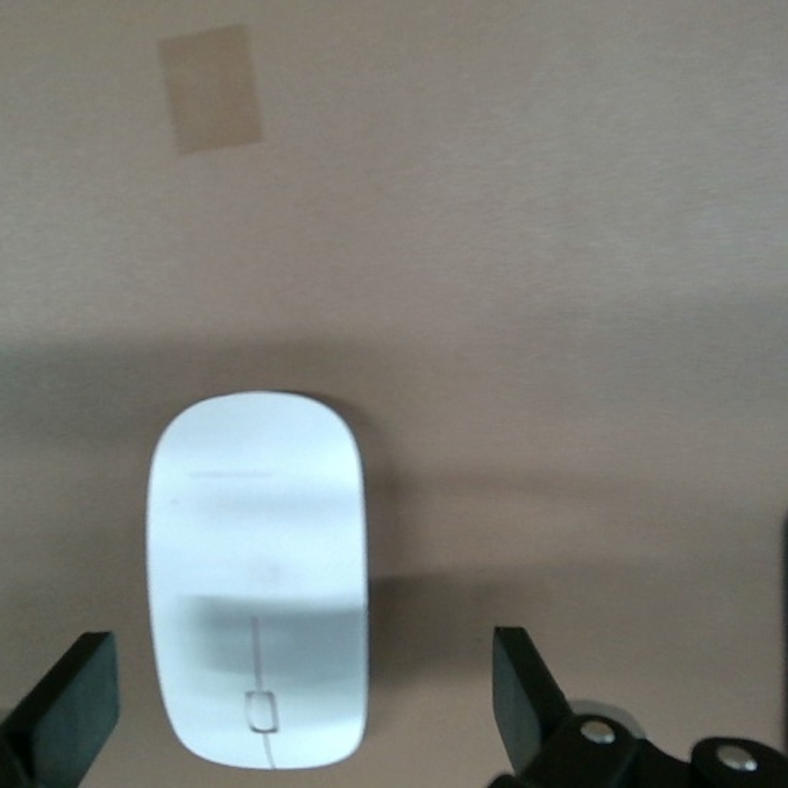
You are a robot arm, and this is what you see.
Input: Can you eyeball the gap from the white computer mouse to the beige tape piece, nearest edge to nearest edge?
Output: ~6.4 cm
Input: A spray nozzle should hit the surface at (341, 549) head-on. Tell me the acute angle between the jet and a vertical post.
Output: ~6°
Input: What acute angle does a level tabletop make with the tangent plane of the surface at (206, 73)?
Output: ~0°
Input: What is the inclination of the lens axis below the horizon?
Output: ~81°
